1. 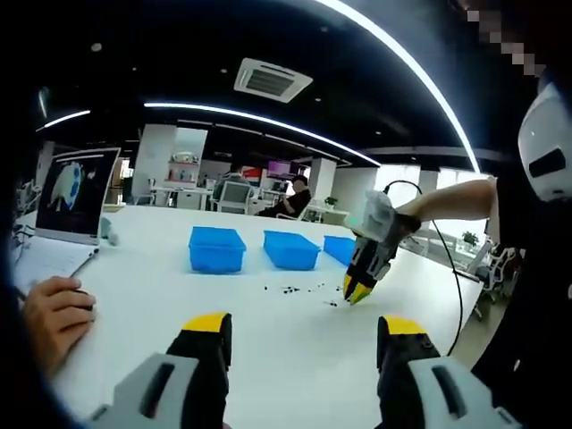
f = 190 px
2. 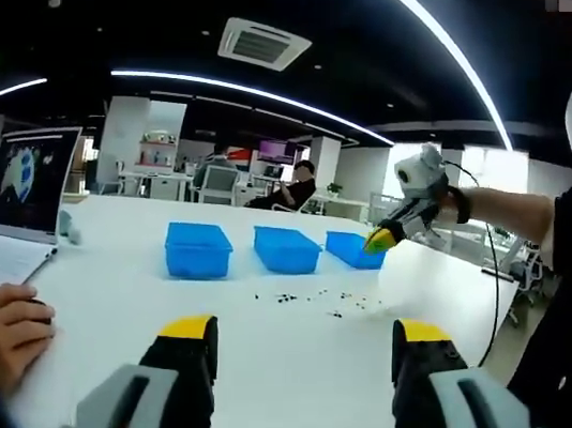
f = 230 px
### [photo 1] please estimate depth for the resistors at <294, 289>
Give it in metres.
0.35 meters

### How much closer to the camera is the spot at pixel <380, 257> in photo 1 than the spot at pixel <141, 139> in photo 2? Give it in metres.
2.97 meters

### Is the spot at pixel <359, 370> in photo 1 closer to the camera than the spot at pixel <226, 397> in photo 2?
no

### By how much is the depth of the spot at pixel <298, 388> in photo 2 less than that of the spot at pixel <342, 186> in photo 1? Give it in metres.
5.06 meters

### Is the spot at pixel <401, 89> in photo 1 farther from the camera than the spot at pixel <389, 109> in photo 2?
no

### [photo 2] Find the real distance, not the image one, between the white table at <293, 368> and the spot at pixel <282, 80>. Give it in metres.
3.73 meters

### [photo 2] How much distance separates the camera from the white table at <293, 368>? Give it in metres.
0.19 meters

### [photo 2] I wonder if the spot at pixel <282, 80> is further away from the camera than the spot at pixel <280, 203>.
yes

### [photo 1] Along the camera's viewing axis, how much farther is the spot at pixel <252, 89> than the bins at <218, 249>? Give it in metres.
1.80 meters

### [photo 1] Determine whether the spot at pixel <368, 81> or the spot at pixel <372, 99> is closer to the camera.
the spot at pixel <368, 81>

